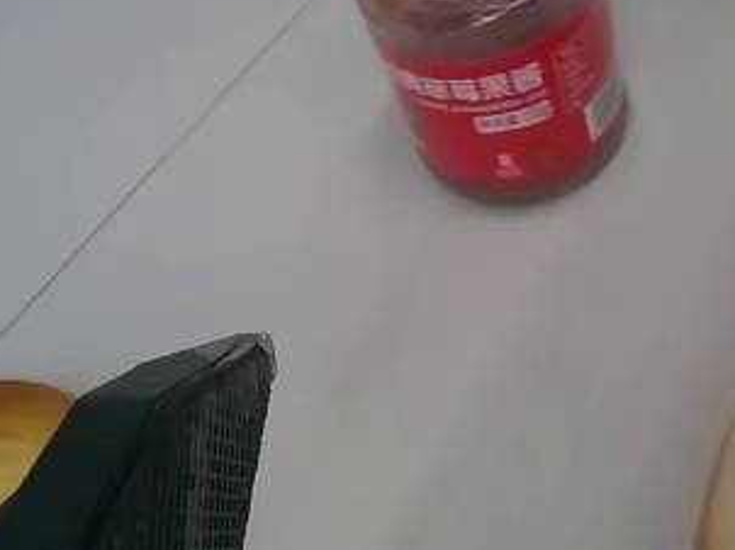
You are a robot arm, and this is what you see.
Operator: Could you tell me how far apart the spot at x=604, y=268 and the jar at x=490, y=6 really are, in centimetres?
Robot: roughly 6.9 cm
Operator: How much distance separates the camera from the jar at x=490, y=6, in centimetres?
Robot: About 19.9 cm.
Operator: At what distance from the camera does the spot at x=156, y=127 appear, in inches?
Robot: Maybe 12.5 in.
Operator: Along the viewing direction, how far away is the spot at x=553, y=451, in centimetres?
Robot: About 20.3 cm.
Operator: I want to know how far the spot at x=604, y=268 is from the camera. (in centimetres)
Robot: The camera is 22.7 cm from the spot at x=604, y=268.
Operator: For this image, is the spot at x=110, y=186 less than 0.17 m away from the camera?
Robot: no
